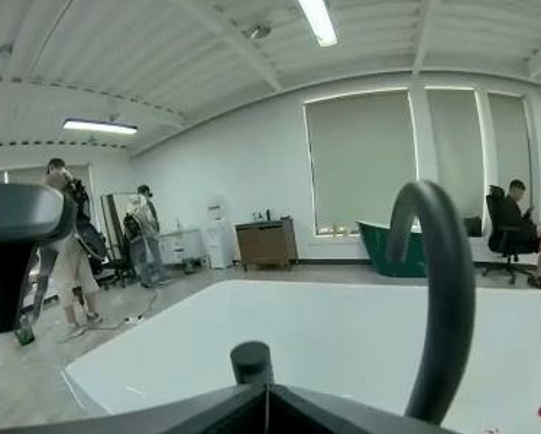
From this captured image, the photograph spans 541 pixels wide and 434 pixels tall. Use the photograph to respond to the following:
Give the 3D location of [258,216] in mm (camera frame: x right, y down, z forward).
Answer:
(-216, -17, 3896)

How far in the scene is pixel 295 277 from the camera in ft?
9.67

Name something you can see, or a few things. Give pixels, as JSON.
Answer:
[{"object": "spout", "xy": [443, 300]}]

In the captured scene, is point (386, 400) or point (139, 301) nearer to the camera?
point (386, 400)

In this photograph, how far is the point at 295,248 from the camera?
3.58 metres

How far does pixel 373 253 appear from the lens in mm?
2694

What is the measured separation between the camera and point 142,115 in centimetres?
332.6

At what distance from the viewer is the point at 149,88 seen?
9.682 feet

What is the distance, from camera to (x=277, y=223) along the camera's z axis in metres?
3.23

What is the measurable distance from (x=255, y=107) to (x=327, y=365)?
4008 mm

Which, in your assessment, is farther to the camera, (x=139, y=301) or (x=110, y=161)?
(x=110, y=161)

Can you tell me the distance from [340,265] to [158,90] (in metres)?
3.90

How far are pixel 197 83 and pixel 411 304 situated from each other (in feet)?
12.34

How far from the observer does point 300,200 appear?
364.9 cm

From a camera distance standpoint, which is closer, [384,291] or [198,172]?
[384,291]

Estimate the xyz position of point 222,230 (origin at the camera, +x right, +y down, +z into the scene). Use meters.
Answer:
(-0.897, 0.237, 4.021)

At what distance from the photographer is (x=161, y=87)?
3.00 meters

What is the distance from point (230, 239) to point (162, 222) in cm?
181.9
